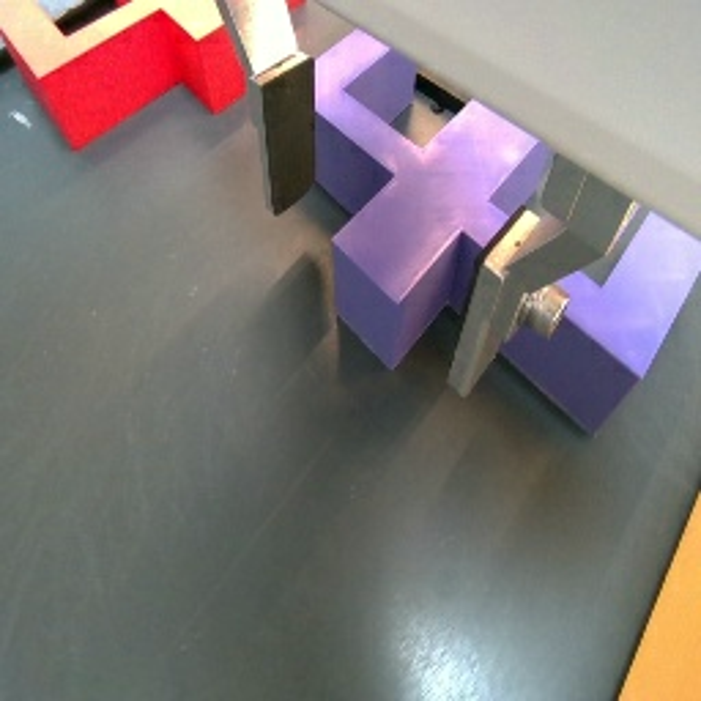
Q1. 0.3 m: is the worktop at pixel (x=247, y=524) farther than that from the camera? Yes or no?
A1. no

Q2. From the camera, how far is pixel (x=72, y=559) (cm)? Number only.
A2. 13.3

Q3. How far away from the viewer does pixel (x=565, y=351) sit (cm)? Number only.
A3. 13.7

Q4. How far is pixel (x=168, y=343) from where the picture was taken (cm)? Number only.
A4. 16.6

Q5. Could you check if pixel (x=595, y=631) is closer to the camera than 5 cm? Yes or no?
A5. no

